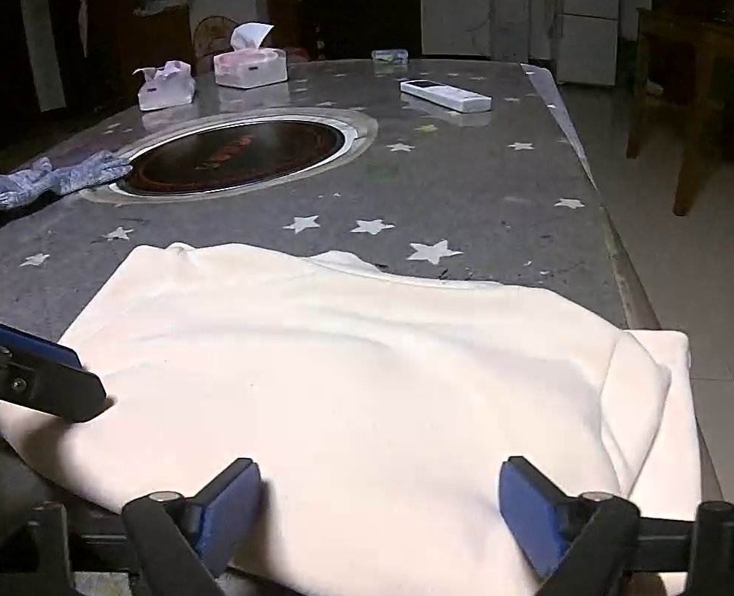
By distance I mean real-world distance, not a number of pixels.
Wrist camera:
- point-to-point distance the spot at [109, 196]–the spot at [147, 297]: 26.5 cm
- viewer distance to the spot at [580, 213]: 36.4 cm
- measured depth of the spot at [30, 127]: 407.7 cm
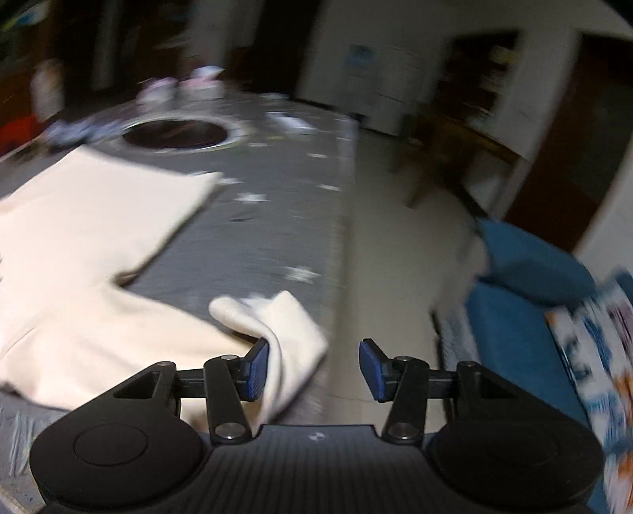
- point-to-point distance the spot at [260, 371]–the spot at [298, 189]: 31.7 cm
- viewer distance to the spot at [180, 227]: 26.5 cm
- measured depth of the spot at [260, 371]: 10.9 cm
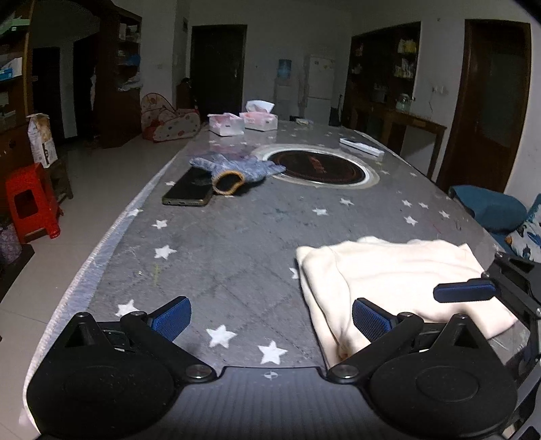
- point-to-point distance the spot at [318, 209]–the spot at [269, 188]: 10.3 cm
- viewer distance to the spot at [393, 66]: 269.9 cm
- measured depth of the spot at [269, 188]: 43.9 cm
